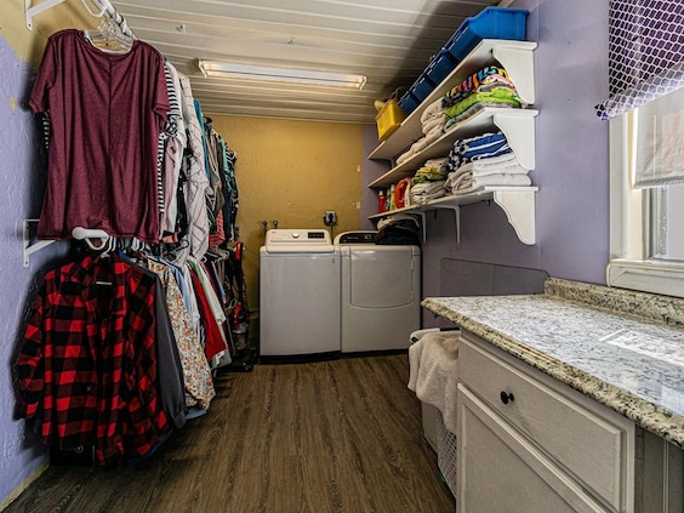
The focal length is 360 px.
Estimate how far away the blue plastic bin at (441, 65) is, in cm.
190.6
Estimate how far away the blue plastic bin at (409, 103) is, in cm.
250.0
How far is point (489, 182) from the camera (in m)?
1.56
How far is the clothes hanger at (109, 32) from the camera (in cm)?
166.9
